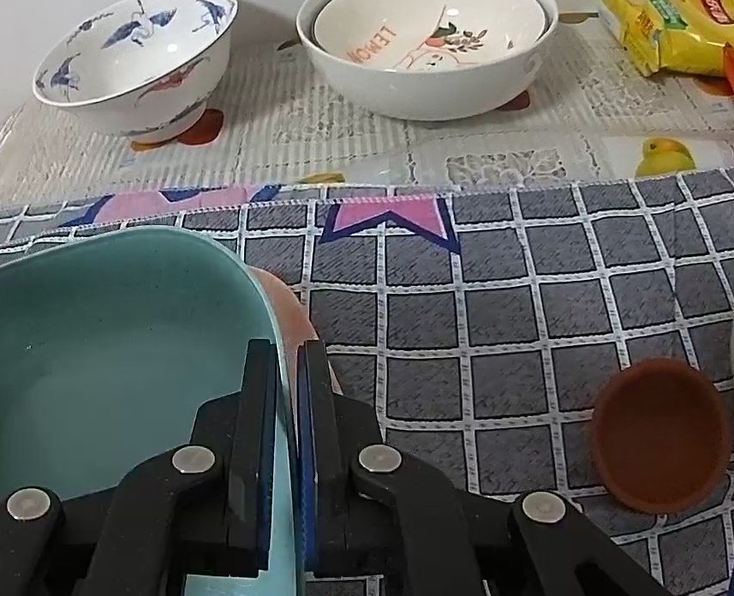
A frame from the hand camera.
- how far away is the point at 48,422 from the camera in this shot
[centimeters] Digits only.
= 14.8
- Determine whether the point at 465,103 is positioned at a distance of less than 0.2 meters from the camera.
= no
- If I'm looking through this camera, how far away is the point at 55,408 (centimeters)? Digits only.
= 15.0
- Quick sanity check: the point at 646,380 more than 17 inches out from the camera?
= no
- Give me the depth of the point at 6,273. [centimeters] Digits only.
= 14.4
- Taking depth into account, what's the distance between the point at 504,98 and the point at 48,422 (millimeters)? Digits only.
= 316
